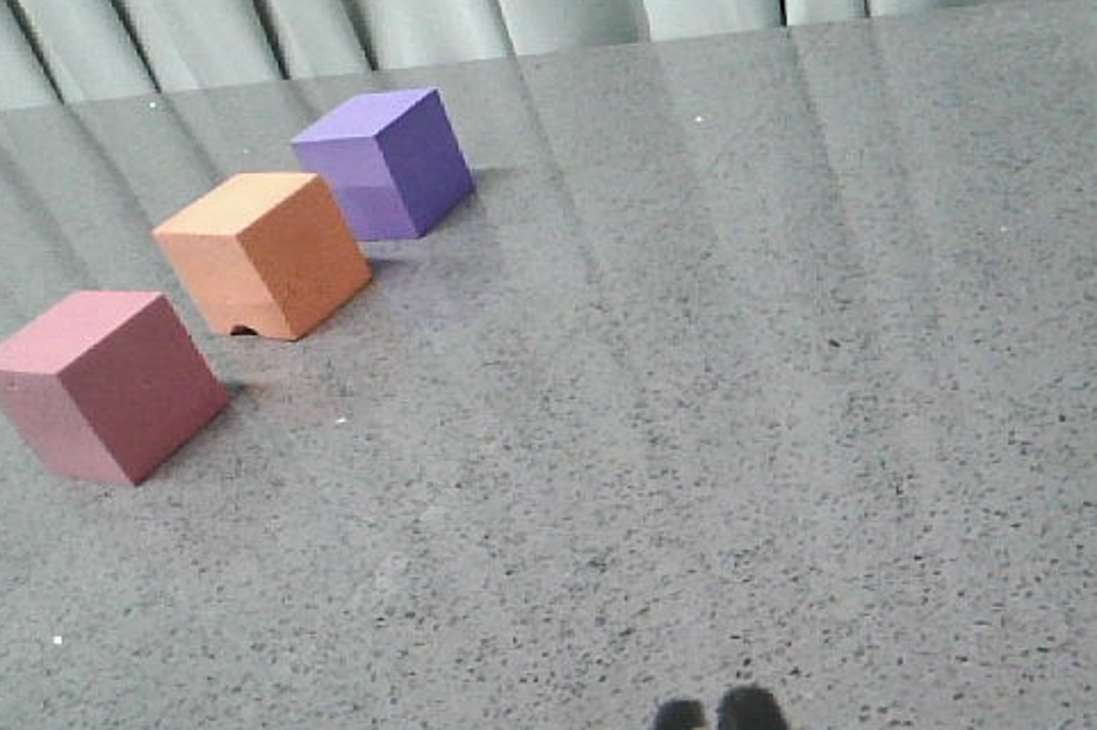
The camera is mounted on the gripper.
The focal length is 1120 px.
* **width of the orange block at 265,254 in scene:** 81 mm.
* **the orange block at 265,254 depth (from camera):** 520 mm.
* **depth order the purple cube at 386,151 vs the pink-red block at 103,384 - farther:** The purple cube.
